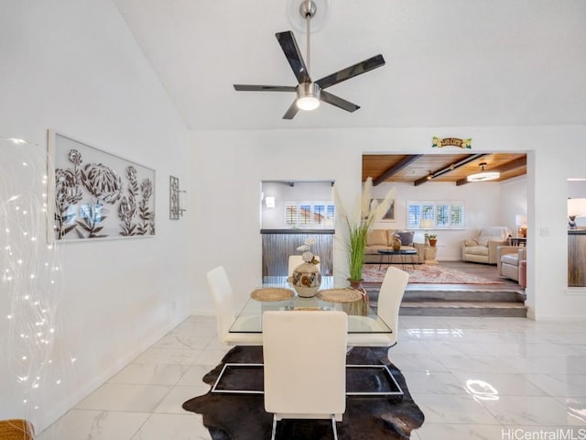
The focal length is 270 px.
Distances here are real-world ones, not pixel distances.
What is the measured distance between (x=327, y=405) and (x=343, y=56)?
2844 millimetres

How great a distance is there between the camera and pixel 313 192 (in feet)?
25.5

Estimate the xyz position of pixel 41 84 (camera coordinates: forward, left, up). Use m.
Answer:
(1.66, 1.53, 0.82)

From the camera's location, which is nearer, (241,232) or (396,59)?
(396,59)

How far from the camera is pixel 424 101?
10.5ft

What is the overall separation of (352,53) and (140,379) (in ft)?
11.2

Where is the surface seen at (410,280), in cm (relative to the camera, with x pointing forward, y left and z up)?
(479, -206, -107)

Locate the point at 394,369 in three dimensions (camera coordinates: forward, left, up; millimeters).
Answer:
(2338, -864, -1278)

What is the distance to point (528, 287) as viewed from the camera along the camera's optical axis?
12.0 feet

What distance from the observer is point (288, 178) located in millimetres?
3719

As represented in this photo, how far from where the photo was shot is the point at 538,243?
350cm

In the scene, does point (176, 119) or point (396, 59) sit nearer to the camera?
point (396, 59)

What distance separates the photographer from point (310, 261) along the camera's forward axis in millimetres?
2205

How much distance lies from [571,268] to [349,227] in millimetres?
2944

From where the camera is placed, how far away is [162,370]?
232 centimetres

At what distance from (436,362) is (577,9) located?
3184mm

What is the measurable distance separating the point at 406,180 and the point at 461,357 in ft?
19.7

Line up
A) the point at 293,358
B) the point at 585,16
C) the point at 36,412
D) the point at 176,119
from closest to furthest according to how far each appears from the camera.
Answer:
the point at 293,358 → the point at 36,412 → the point at 585,16 → the point at 176,119

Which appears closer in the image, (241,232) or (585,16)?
(585,16)

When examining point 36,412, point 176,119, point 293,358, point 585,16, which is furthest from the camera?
point 176,119

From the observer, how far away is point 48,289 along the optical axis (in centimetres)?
172

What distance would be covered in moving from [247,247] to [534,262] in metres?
3.73

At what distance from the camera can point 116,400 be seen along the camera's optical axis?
1.93 m
